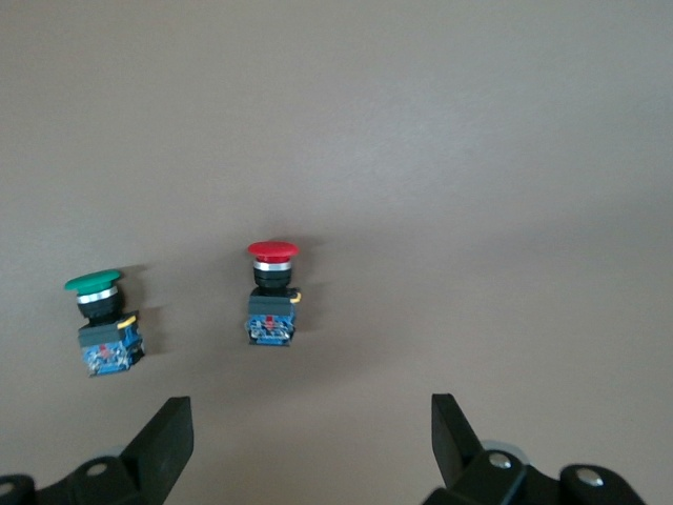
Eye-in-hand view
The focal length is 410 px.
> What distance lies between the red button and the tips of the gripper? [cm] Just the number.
15.9
